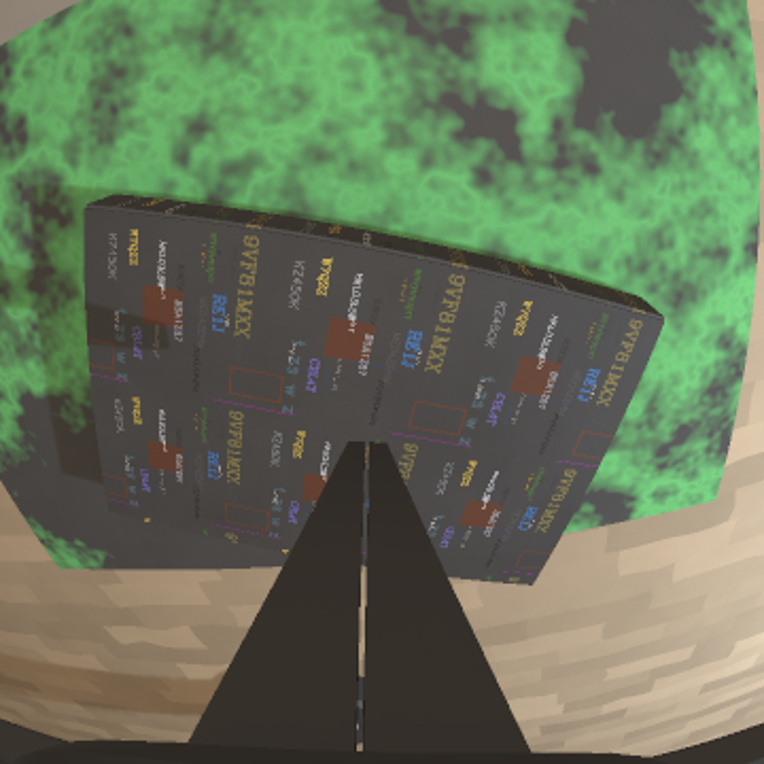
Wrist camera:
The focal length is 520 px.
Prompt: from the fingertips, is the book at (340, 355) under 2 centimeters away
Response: no

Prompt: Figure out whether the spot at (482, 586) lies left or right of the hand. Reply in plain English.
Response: The answer is right.

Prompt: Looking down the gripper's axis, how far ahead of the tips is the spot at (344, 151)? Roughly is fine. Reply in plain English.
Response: Around 6 centimeters to go.

